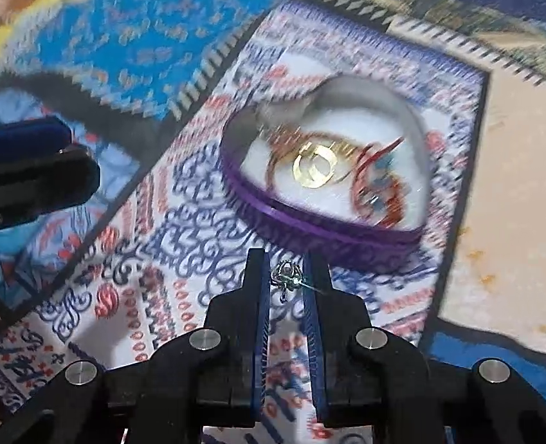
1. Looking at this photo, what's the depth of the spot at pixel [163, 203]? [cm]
19.8
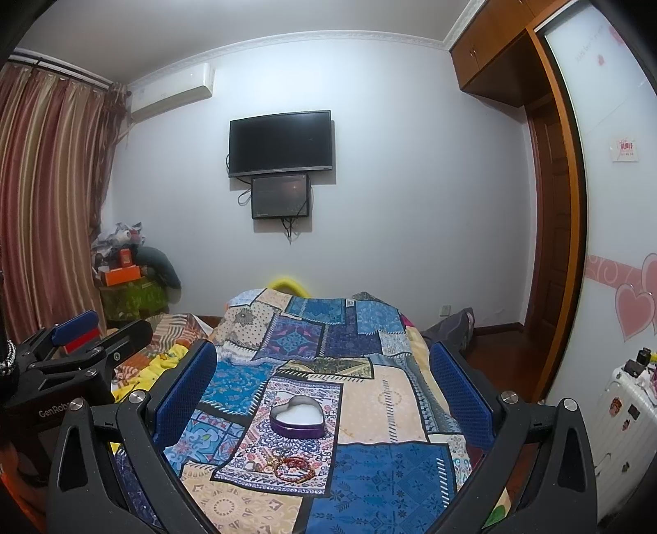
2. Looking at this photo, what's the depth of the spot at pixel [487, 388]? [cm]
7.1
